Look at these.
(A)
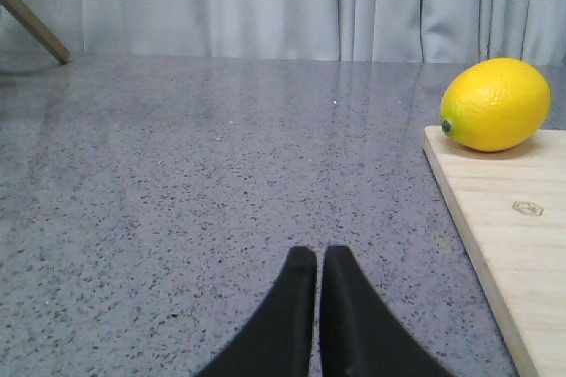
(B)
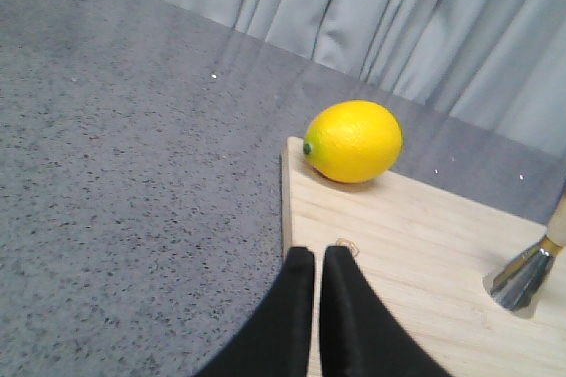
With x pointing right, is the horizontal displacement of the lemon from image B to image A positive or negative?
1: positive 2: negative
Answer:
1
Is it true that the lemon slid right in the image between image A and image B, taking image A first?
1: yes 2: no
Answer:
2
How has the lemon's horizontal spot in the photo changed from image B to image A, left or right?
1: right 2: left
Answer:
1
